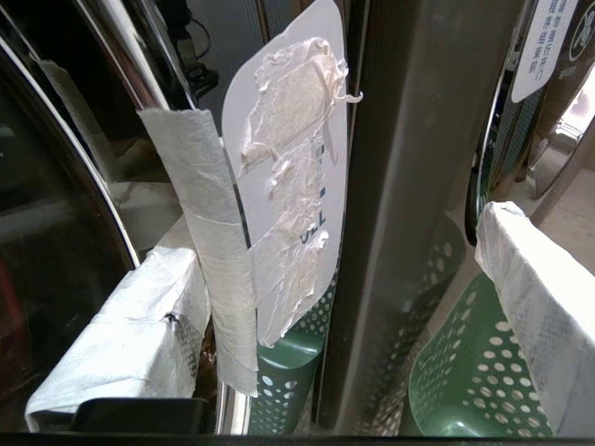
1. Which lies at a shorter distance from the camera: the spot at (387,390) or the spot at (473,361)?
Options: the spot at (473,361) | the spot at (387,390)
the spot at (473,361)
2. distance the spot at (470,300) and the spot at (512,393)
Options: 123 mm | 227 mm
123 mm
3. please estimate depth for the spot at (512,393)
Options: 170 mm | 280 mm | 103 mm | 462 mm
462 mm
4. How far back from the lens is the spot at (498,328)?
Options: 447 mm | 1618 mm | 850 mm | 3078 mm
447 mm
